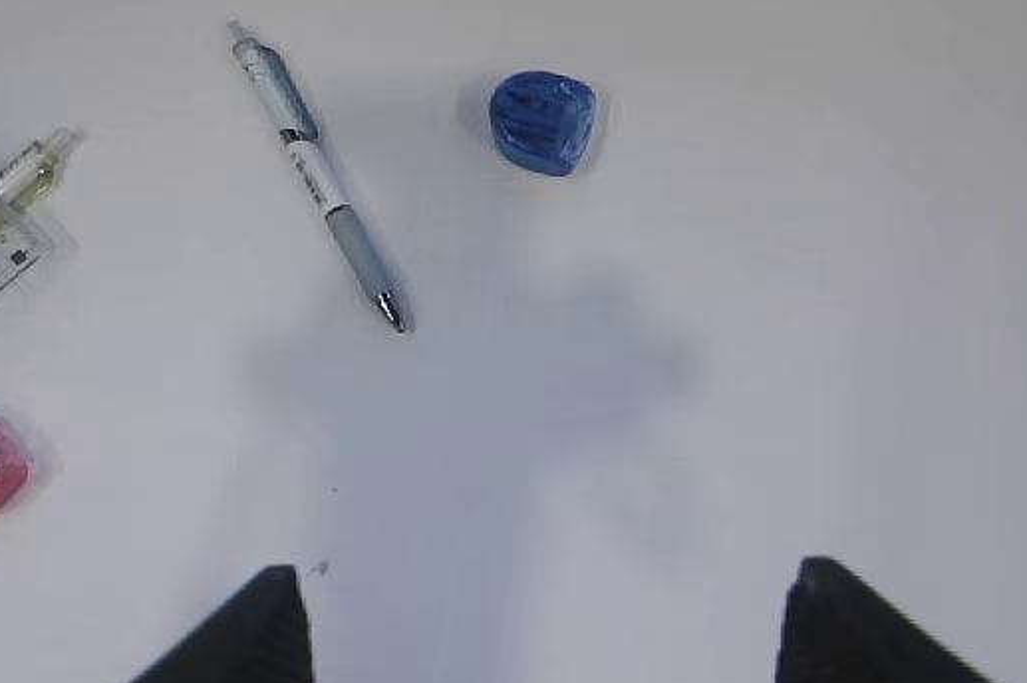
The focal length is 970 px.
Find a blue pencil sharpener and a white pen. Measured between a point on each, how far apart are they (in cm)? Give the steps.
Blue pencil sharpener: pixel (541, 110), depth ~ 38.8 cm
White pen: pixel (263, 66), depth ~ 39.8 cm
Difference in the image plane ~ 11.5 cm
Depth difference = 39.8 - 38.8 = 1.0 cm
Straight-line distance = sqrt(difference in the image plane**2 + depth difference**2) = sqrt(11.5**2 + 1.0**2) = 11.5 cm
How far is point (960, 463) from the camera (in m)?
0.38
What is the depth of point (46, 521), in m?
0.38
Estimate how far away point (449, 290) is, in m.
0.39
